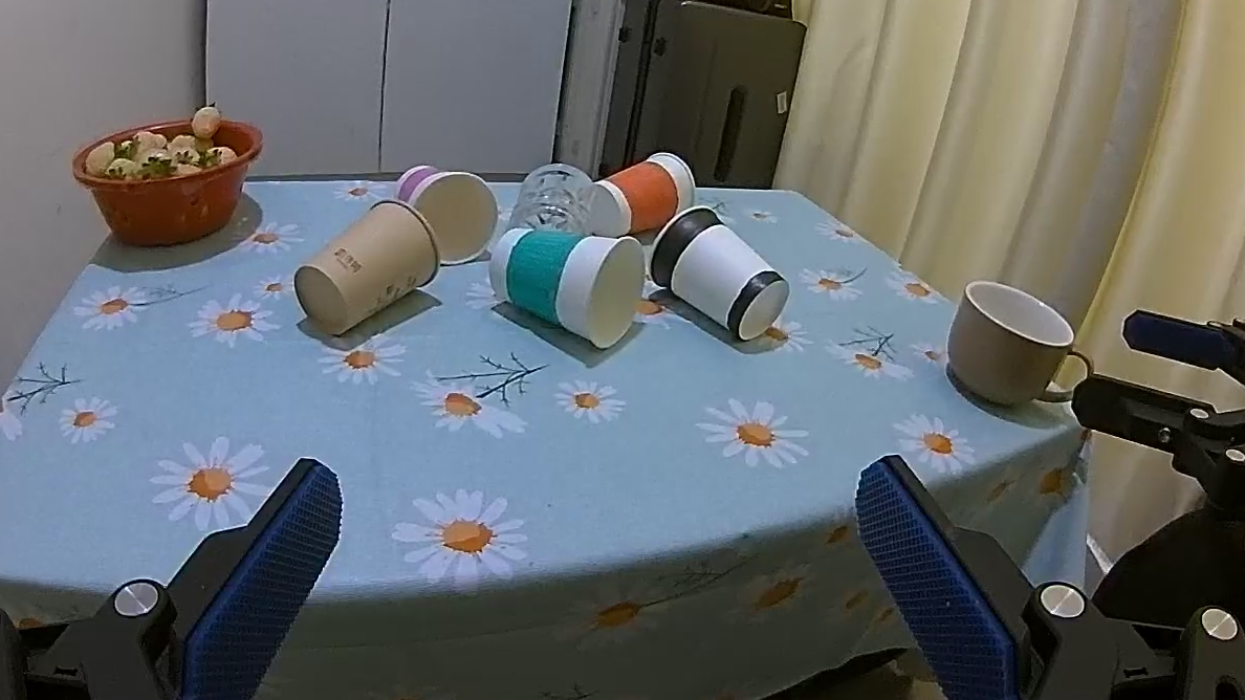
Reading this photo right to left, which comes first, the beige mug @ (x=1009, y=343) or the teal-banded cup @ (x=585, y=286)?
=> The beige mug.
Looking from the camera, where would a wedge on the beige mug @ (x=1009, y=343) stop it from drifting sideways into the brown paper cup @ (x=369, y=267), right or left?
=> Left.
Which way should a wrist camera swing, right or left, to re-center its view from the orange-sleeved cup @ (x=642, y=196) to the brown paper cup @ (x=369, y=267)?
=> Left.
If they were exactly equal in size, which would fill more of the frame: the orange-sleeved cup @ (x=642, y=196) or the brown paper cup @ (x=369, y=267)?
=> The brown paper cup.
